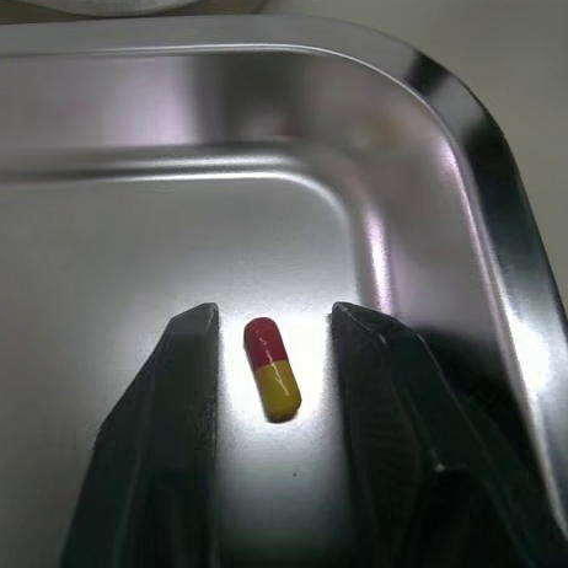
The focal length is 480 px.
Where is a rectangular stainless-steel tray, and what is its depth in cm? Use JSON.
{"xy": [57, 186], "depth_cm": 12.5}
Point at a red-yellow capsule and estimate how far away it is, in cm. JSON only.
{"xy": [280, 398], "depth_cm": 9.5}
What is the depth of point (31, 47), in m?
0.114
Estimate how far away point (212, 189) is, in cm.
12.3
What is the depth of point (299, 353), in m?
0.105
